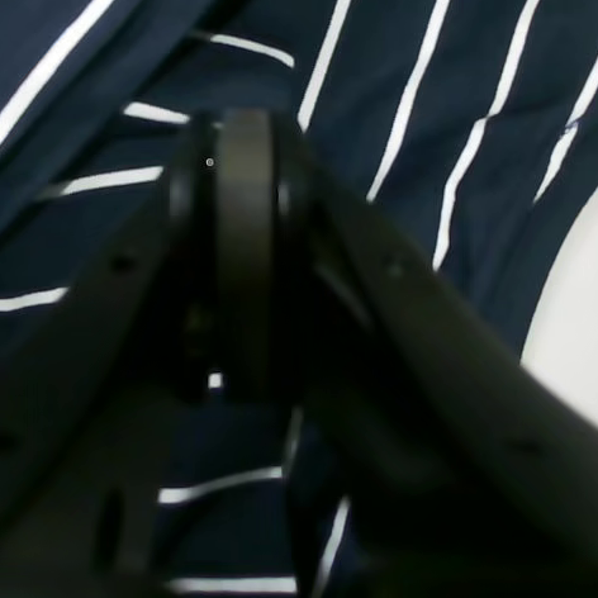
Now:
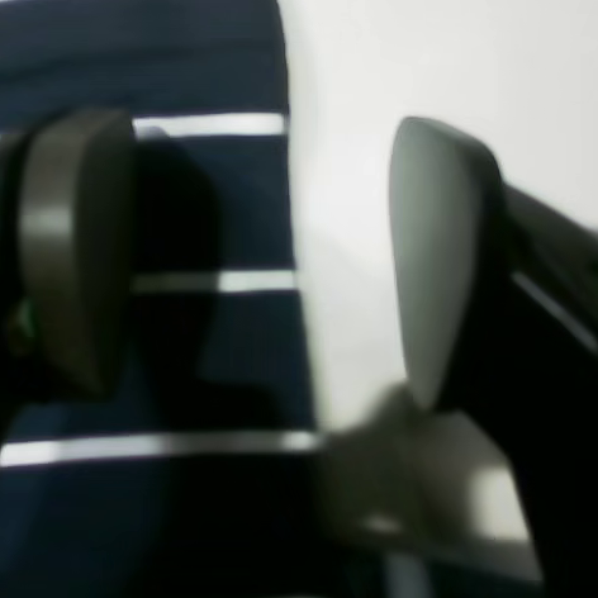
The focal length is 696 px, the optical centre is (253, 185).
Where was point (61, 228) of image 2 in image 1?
moved
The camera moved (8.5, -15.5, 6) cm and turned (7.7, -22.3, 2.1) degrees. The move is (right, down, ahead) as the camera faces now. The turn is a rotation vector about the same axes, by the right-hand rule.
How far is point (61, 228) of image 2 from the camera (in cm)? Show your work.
Same point in image 1: it moved, so can't triangulate
Estimated depth ≈ 8.2 cm
